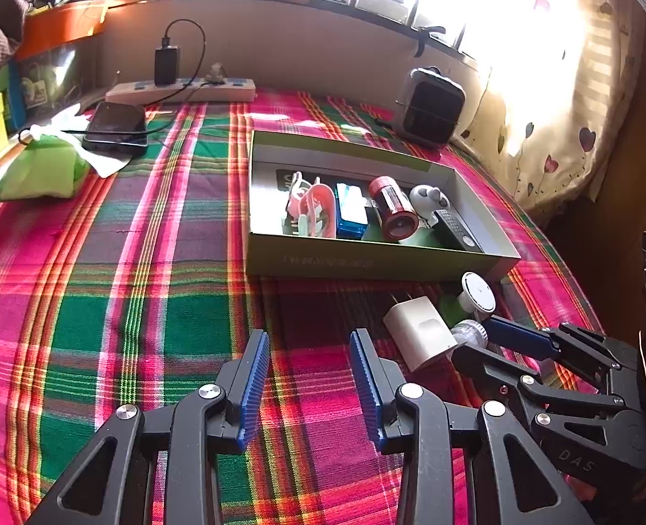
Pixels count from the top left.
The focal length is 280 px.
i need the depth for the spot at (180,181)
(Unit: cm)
About 21.6 cm
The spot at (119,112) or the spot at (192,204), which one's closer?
The spot at (192,204)
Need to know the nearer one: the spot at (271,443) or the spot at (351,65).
The spot at (271,443)
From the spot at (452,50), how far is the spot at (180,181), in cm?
About 68.8 cm
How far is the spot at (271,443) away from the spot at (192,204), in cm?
About 17.7 cm
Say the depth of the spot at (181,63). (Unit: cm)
About 42.2 cm
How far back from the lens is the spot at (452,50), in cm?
About 49.1 cm
